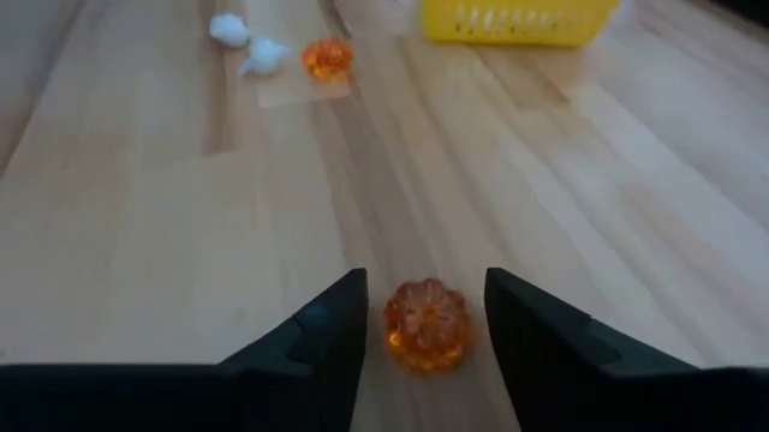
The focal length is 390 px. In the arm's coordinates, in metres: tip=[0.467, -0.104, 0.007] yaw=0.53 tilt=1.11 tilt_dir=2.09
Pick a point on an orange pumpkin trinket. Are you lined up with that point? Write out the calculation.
Orange pumpkin trinket: at (425, 311)
Spot straight below the gripper: (425, 288)
Offset right in the image: about -0.001 m
Offset up in the image: about -0.008 m
Image right, in the arm's axes = (cos(yaw), sin(yaw)) = (cos(0.53), sin(0.53)) = (0.863, 0.506)
Image up, in the arm's axes = (-sin(yaw), cos(yaw)) = (-0.506, 0.863)
Move = offset right * image right + offset up * image up = -0.001 * (0.863, 0.506) + (-0.008) * (-0.506, 0.863) = (0.003, -0.007) m
Goal = tip + move = (0.467, -0.104) + (0.003, -0.007) = (0.470, -0.111) m
Length of the move = sqrt(0.003^2 + (-0.007)^2) = 0.008 m
Lined up (within 0.02 m)? 0.008 < 0.02, so yes
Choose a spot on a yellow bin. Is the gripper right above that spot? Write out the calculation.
Yellow bin: at (561, 23)
Spot straight below the gripper: (425, 288)
Offset right in the image: about 0.074 m
Offset up in the image: about 0.143 m
Image right, in the arm's axes = (cos(yaw), sin(yaw)) = (cos(0.53), sin(0.53)) = (0.863, 0.506)
Image up, in the arm's axes = (-sin(yaw), cos(yaw)) = (-0.506, 0.863)
Move = offset right * image right + offset up * image up = 0.074 * (0.863, 0.506) + 0.143 * (-0.506, 0.863) = (-0.008, 0.161) m
Goal = tip + move = (0.467, -0.104) + (-0.008, 0.161) = (0.459, 0.057) m
Length of the move = sqrt((-0.008)^2 + 0.161^2) = 0.161 m
Lined up (within 0.02 m)? 0.161 >= 0.02, so no
